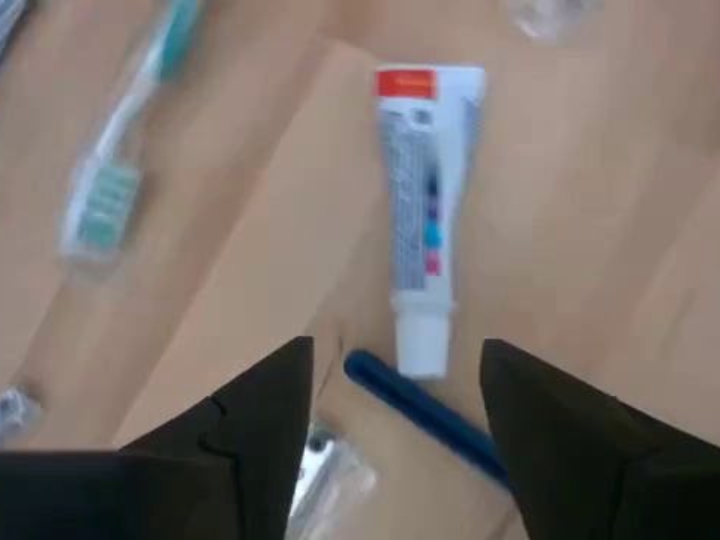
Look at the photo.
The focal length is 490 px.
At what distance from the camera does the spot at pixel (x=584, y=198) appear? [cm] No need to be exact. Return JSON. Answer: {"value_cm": 16}
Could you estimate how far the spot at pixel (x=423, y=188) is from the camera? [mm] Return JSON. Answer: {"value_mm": 151}
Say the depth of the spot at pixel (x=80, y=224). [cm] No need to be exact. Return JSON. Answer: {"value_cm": 17}
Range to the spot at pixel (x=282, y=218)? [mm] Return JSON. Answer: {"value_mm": 174}
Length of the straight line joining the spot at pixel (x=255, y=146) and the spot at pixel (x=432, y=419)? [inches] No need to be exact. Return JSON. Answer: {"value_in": 4}
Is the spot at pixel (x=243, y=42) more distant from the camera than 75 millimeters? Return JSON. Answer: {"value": true}
